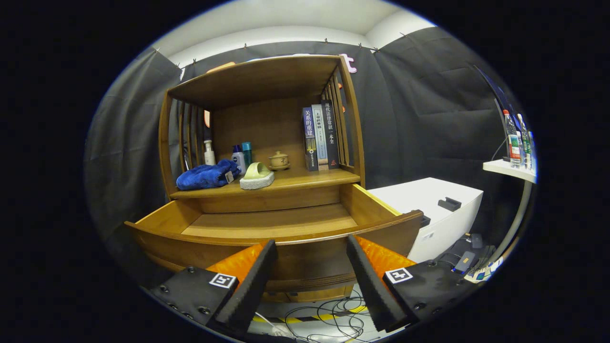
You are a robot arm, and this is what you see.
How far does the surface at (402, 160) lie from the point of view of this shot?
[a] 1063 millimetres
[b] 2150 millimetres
a

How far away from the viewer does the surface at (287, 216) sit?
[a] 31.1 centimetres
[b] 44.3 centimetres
b

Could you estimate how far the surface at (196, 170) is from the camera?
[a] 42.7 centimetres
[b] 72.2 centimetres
a

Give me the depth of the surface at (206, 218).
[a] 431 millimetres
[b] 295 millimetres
a

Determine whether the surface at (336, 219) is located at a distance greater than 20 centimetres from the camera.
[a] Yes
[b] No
a

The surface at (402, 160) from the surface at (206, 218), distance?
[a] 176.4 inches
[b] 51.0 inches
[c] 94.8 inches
b

